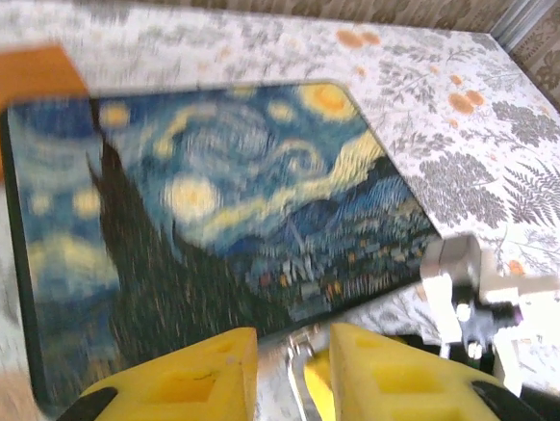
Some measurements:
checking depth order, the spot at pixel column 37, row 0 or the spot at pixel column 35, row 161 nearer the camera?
The spot at pixel column 35, row 161.
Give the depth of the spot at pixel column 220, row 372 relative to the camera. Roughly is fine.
69 millimeters.
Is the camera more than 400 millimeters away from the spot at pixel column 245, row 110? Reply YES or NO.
NO.
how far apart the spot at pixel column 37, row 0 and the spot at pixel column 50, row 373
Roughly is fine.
397 millimeters.
